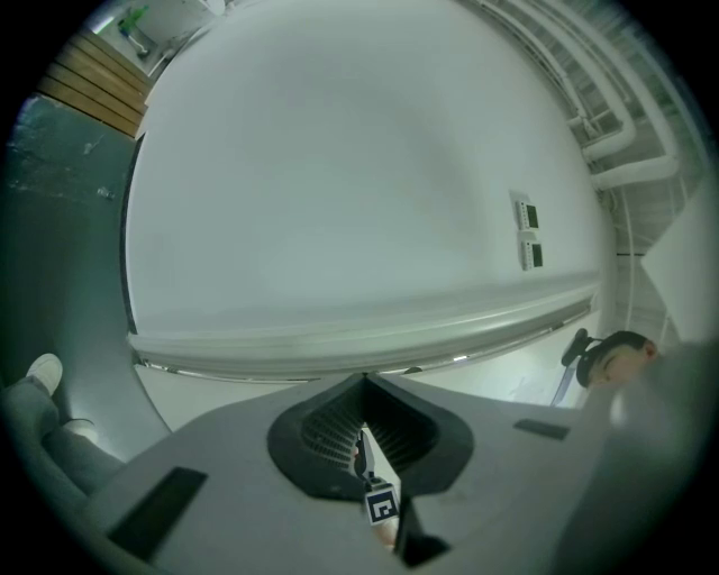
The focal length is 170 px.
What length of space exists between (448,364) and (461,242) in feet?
0.92

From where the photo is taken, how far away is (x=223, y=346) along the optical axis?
13.53 inches

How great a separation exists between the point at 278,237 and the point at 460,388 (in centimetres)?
55.8

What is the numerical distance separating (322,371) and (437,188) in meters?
0.48

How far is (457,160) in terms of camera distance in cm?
32.1

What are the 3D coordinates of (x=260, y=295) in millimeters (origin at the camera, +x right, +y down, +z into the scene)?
(-227, 15, 350)

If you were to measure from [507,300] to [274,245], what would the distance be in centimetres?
57.5

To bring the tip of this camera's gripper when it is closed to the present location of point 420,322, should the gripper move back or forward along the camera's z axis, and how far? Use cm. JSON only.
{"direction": "forward", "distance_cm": 23.7}

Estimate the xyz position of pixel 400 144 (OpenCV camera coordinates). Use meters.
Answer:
(0.092, -0.335, 0.314)

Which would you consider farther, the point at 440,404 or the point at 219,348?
the point at 219,348

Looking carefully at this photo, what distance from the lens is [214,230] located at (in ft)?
1.07

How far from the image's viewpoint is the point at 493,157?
0.32 meters

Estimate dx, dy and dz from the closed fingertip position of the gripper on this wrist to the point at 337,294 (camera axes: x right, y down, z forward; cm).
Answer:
(-5.6, -4.2, 24.4)

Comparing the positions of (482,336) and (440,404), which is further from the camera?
(482,336)

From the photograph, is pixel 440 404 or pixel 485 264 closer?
pixel 440 404

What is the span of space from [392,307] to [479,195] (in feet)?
1.14

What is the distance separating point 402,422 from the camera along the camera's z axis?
0.224ft

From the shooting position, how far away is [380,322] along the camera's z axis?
350mm

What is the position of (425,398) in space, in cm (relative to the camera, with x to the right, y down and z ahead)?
(3.0, 5.1, 6.9)

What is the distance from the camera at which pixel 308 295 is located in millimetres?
353

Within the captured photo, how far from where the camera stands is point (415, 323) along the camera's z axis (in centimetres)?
34.7

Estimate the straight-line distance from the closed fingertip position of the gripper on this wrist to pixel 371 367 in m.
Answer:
0.26

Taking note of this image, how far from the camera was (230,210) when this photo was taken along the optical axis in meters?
0.32

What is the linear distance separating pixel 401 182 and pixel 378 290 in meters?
0.24

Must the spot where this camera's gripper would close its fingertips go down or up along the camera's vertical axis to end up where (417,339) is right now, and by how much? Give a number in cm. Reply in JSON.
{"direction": "down", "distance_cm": 5.6}
